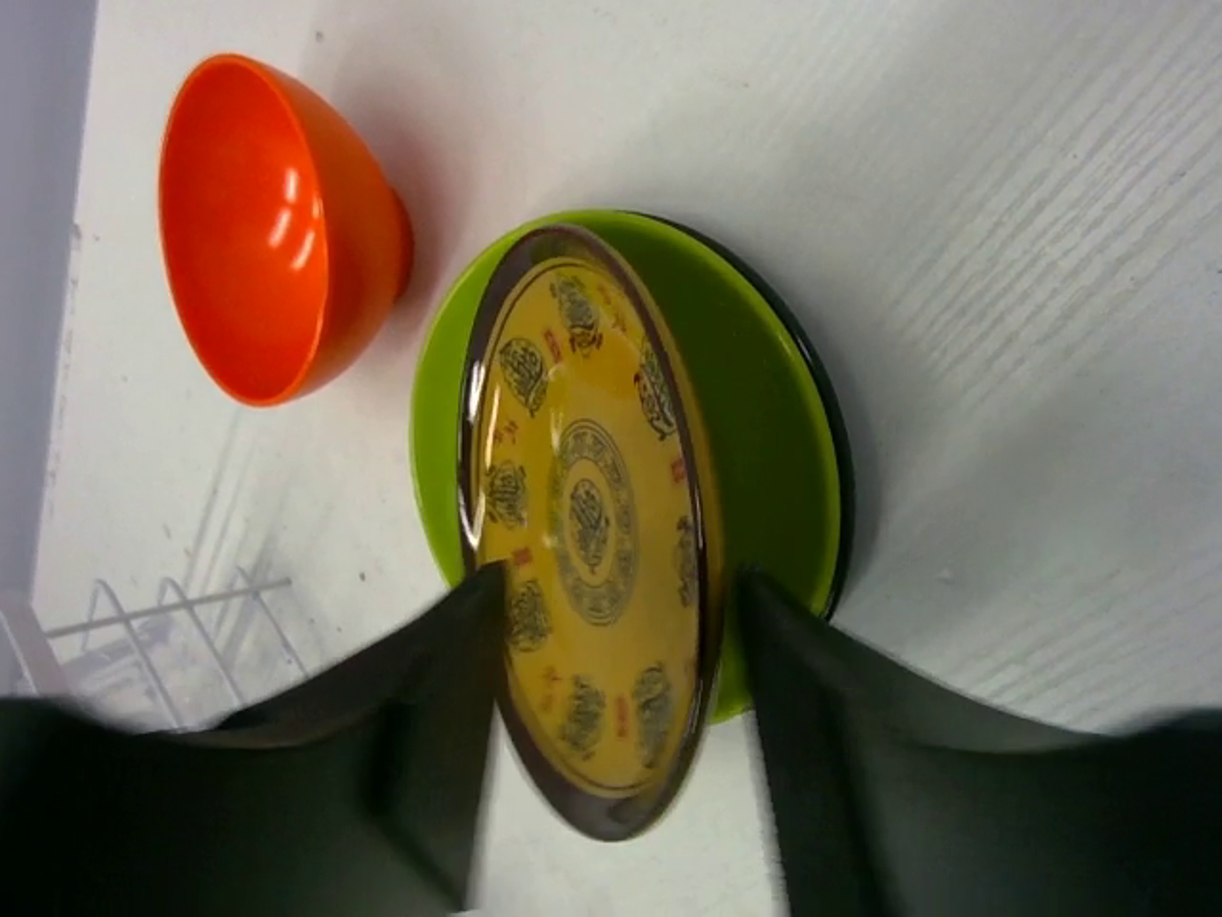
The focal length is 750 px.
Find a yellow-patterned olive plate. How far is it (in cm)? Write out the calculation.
Pixel: (587, 488)
Edge pixels: (563, 224), (619, 836)
Size in the image = sqrt((619 - 563)^2 + (836 - 224)^2) = 615 px
True size: about 12.7 cm
Distance = focal length * true size / size in the image = 750 * 12.7 / 615 = 15.5 cm
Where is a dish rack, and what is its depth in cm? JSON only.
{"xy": [172, 663], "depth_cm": 51.0}
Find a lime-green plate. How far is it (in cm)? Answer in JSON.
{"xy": [778, 440], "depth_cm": 17.4}
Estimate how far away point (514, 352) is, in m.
0.179
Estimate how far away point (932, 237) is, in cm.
16.8
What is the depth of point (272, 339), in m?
0.282
